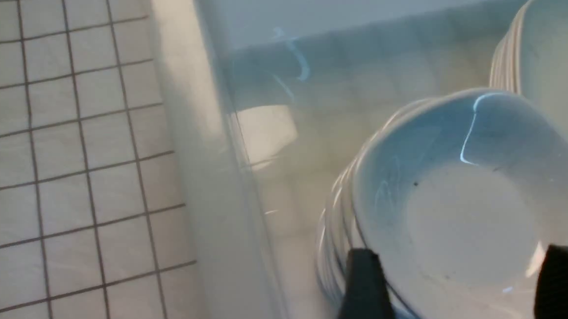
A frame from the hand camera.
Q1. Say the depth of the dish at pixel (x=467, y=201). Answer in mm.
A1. Approximately 245 millimeters

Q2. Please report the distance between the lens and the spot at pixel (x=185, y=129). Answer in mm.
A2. Approximately 228 millimeters

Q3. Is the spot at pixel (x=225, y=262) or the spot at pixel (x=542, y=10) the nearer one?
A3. The spot at pixel (x=225, y=262)

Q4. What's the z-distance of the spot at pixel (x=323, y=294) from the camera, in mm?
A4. Approximately 339 millimeters

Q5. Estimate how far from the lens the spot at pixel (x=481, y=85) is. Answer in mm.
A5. Approximately 413 millimeters

